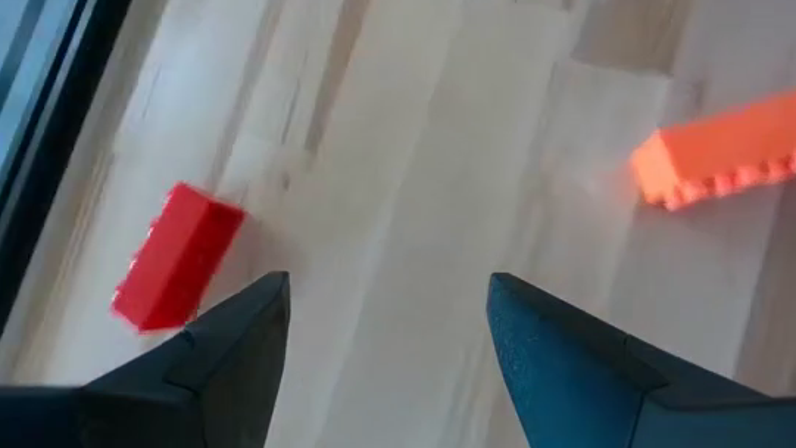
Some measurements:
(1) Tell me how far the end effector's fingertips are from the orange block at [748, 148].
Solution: 12.8cm
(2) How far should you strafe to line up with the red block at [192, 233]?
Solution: Left: 7.8cm
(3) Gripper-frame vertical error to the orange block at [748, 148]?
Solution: Up: 2.4cm
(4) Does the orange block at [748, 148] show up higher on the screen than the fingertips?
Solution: Yes
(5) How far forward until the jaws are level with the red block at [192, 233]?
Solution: 8.6cm
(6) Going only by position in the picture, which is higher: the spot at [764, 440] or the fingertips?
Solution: The fingertips
